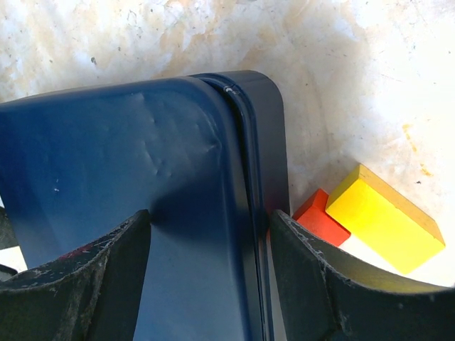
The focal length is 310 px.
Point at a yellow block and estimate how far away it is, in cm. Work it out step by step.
Pixel: (382, 218)
Opposite edges: (367, 245), (405, 198)
Span in the image = sqrt((405 - 367)^2 + (245 - 198)^2) = 60 px
Actual span: about 3.1 cm
Depth = focal length * actual span / span in the image = 310 * 3.1 / 60 = 16.0 cm
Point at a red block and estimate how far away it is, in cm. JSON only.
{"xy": [311, 216], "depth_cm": 16.3}
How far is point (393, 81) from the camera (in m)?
0.150
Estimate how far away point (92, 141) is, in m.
0.156
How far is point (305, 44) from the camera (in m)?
0.161
